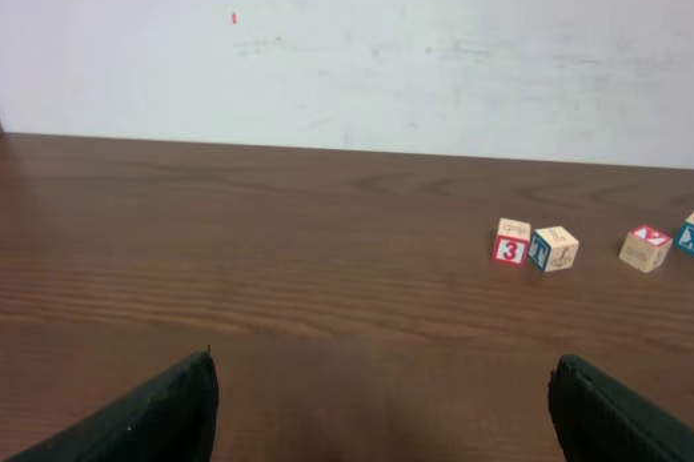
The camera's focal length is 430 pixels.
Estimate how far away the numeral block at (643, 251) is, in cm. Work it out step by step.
Physical size ≈ 4.0 cm
Opposite edges: (635, 268), (654, 229)
Size in the image = sqrt((654 - 635)^2 + (268 - 229)^2) = 43 px
Distance = focal length * physical size / size in the image = 430 * 4.0 / 43 = 40.0 cm
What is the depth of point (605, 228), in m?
0.469
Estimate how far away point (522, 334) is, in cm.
33.3
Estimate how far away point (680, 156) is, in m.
0.603
